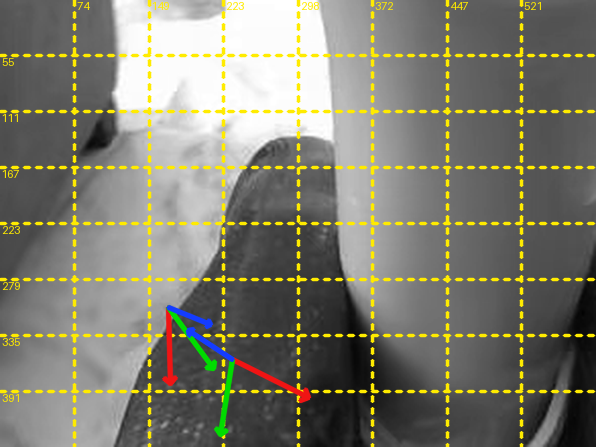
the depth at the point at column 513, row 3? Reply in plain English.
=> It's about 5.5 centimeters away.
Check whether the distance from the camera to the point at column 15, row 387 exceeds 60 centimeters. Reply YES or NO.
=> YES
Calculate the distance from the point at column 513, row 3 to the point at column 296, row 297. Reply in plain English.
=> Straight line: 2.7 centimeters.
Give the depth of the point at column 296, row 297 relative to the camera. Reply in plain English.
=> Maybe 6.5 centimeters.
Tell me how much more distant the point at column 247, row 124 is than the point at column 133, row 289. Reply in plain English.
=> The gap is 20.3 centimeters.
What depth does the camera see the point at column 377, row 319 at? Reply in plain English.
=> Roughly 6.5 centimeters from the viewpoint.
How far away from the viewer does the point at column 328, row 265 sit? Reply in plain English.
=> Approximately 6.8 centimeters.
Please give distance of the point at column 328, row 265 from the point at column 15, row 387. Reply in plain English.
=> I get 102.1 centimeters.
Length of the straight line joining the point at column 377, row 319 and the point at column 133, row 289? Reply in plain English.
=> approx 105.5 centimeters
